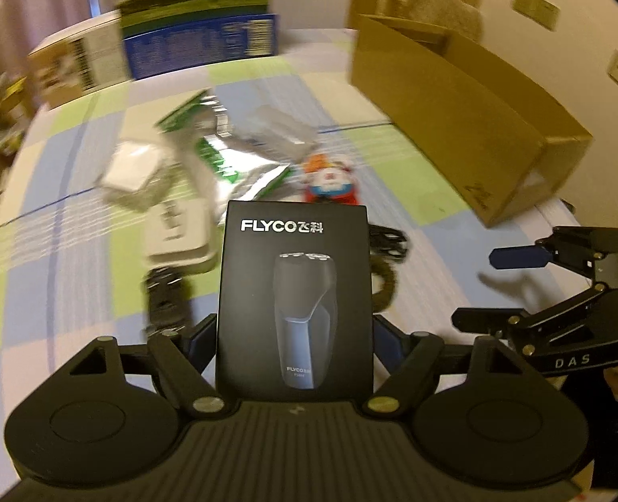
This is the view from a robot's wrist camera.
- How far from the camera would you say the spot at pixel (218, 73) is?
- 43.0cm
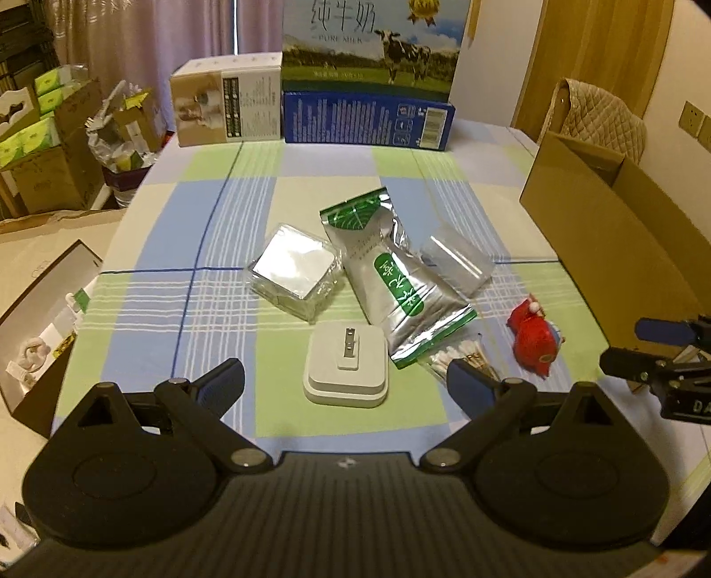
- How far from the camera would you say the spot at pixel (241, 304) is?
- 29.8cm
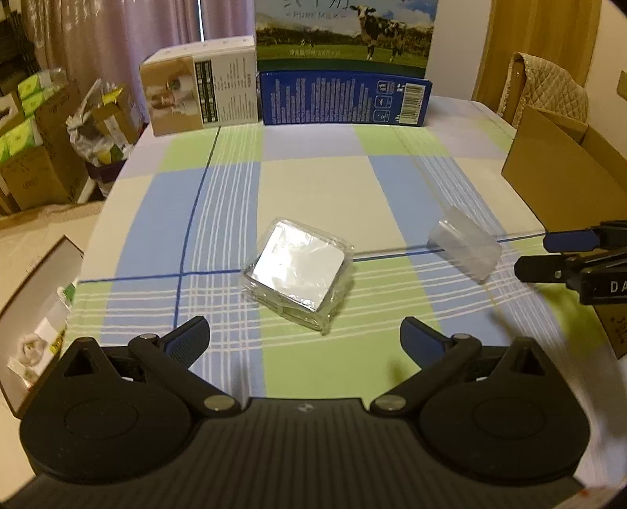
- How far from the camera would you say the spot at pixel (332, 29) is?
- 32.8cm
